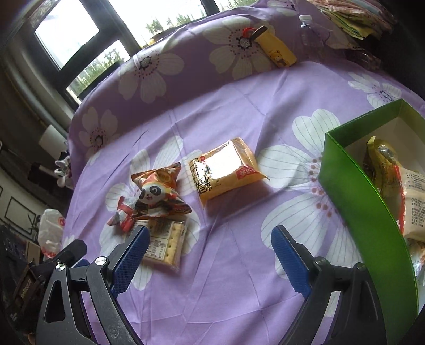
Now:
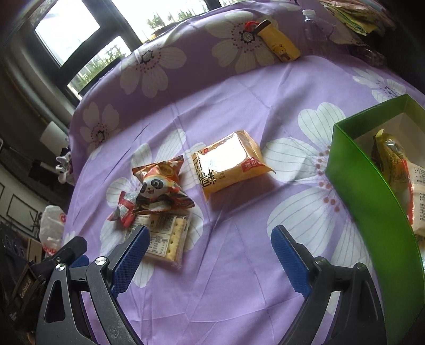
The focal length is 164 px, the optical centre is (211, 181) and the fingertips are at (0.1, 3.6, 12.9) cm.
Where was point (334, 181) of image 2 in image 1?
[327, 188]
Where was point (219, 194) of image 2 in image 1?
[215, 200]
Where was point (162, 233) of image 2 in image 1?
[160, 238]
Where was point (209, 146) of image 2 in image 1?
[205, 154]
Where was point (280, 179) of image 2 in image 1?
[274, 186]
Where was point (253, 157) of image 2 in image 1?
[247, 165]
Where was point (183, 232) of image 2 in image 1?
[180, 237]
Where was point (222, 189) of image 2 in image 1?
[218, 195]
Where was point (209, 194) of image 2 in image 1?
[206, 200]
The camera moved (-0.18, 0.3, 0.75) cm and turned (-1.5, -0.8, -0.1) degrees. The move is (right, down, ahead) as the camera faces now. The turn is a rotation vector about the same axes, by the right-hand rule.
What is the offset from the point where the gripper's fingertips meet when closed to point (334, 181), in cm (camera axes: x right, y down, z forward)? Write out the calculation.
In image 1: (327, 188)
Lens distortion: too large to triangulate
Estimated depth ≈ 13.6 cm
Right of the camera ≈ 12.9 cm
Down from the camera ≈ 0.0 cm
Offset = (right, down, depth) - fingertips = (12.9, 0.0, 13.6) - (0.1, 3.6, 12.9) = (12.8, -3.6, 0.7) cm
Between the fingers? no
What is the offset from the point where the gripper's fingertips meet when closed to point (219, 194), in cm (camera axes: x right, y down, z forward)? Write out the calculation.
In image 1: (215, 200)
Lens distortion: small
Without the rotation = (215, 200) rotated by (1.5, 0.8, 0.1) degrees = (217, 196)
Disparity in x = 217 - 219 = -2 px, too small to triangulate
Estimated depth ≈ 19.2 cm
Right of the camera = (x - centre x) × depth / focal length = (219 - 211) × 19.2 / 164 = 0.9 cm
Down from the camera = (y - centre y) × depth / focal length = (194 - 181) × 19.2 / 164 = 1.5 cm
Offset = (right, down, depth) - fingertips = (0.9, 1.5, 19.2) - (0.1, 3.6, 12.9) = (0.8, -2.1, 6.3) cm
Between the fingers? no
